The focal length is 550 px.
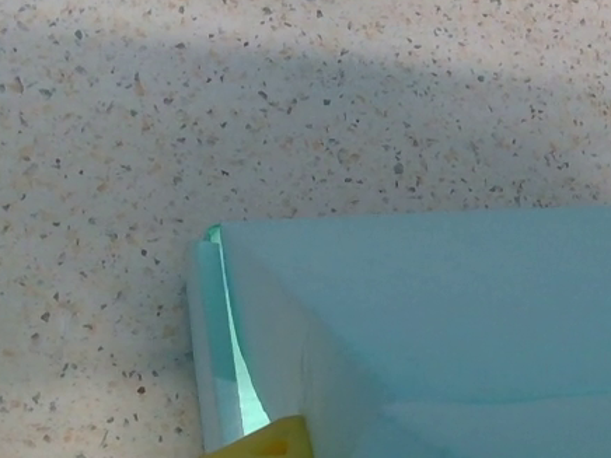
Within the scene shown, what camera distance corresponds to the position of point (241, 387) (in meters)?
0.147

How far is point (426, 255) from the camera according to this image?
5.25 inches

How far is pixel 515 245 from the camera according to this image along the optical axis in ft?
0.476

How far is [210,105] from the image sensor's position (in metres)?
0.207

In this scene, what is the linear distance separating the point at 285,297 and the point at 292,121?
0.119 m

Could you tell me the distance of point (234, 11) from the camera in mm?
220

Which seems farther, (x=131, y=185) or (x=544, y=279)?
(x=131, y=185)

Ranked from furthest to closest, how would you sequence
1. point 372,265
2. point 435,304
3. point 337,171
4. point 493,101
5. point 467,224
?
point 493,101, point 337,171, point 467,224, point 372,265, point 435,304

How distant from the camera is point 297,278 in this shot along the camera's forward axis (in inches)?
4.49

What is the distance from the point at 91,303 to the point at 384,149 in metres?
0.124

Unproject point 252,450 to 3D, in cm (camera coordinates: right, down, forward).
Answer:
(-0.8, 3.2, 7.8)

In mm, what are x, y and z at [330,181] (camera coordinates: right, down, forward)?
(9, -18, 211)

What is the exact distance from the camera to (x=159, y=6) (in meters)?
0.213

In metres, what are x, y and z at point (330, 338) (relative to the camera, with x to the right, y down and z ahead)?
(0.004, 0.017, 0.084)

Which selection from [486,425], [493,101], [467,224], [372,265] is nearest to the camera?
[486,425]

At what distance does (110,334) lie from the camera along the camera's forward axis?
176 mm

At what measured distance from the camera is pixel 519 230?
0.166m

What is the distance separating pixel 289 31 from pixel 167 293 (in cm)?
11.6

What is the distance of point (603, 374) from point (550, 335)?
0.041 ft

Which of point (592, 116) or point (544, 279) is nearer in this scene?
point (544, 279)

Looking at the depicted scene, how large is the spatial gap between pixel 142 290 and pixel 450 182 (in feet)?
0.419

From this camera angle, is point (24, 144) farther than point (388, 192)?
No
